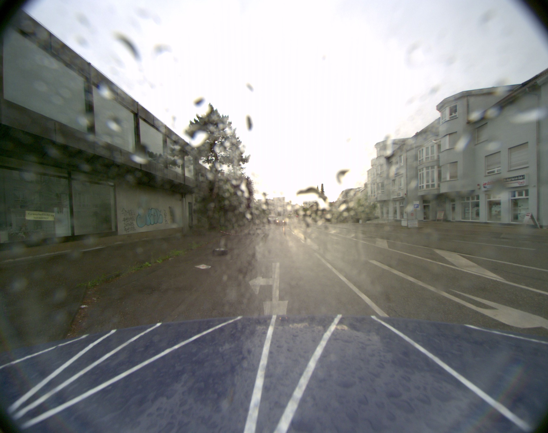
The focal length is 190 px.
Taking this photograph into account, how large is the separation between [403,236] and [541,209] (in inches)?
342

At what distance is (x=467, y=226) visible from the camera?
55.1 feet

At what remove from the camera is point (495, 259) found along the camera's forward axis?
6358mm

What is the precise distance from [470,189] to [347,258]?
62.2ft

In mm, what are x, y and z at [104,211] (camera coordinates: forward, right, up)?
(11146, -9859, 384)

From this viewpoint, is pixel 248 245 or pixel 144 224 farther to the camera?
pixel 144 224

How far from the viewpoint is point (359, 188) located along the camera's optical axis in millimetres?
69394

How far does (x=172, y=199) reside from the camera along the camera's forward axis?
50.9 ft

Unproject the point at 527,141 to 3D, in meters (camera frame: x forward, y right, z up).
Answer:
(13.25, 17.36, 5.29)

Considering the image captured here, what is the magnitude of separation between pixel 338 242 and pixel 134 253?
10.4 m

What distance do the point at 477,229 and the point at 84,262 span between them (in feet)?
75.5

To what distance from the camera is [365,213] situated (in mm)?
39396

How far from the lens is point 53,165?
6.46 metres

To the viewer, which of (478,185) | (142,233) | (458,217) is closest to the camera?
(142,233)

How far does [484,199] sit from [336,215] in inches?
1034

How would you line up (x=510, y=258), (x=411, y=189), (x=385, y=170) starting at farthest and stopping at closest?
(x=385, y=170), (x=411, y=189), (x=510, y=258)

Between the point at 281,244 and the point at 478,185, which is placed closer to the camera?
the point at 281,244

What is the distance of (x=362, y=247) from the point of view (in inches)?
376

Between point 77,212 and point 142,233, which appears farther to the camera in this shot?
point 142,233

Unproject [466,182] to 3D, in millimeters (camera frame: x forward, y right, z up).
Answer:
(17664, 17602, 3320)

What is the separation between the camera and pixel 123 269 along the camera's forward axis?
19.4 ft

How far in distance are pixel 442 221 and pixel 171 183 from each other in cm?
2840

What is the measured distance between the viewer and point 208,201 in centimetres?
2139
